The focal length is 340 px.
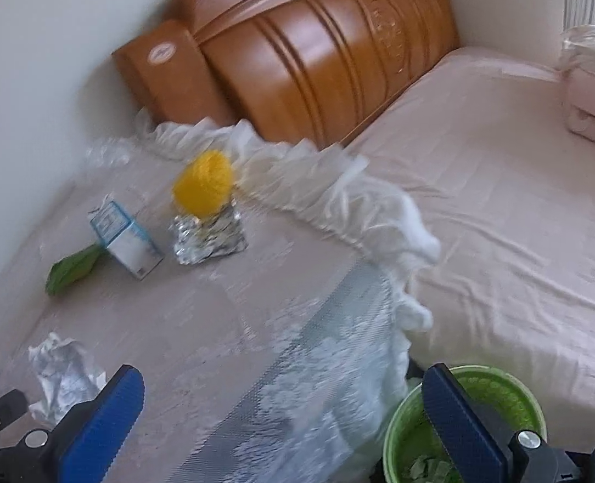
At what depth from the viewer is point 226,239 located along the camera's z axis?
0.351 meters

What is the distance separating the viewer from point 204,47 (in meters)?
0.585

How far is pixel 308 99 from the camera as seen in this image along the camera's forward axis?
2.503ft

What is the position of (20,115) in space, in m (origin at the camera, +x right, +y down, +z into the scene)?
(-0.516, -0.256, 0.448)

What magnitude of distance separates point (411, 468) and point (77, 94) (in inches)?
39.94

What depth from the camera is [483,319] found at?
0.531m

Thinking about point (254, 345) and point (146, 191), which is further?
point (146, 191)

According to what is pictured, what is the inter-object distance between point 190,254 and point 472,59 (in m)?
1.485

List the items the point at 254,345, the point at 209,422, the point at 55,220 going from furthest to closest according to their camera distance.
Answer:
the point at 55,220 > the point at 254,345 > the point at 209,422

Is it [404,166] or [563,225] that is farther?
[404,166]

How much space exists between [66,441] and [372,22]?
1.109 m

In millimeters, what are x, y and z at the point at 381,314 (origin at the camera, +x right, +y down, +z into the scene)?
(82, 71, 318)

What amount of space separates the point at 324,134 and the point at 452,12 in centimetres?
113.9

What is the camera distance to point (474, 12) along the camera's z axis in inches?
46.32

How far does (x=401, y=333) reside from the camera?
0.391m

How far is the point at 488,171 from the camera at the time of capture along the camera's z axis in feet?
2.496

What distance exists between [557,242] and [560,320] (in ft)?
0.655

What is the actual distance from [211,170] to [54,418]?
11.91 inches

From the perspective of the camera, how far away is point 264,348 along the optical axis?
0.863 feet

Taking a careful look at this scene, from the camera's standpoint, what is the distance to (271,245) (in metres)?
0.333

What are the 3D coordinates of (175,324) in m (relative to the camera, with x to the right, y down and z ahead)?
(-0.115, 0.077, 0.299)

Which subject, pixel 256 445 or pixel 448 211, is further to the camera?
pixel 448 211

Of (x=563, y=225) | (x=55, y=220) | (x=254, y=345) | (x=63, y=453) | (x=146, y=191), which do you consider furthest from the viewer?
(x=563, y=225)
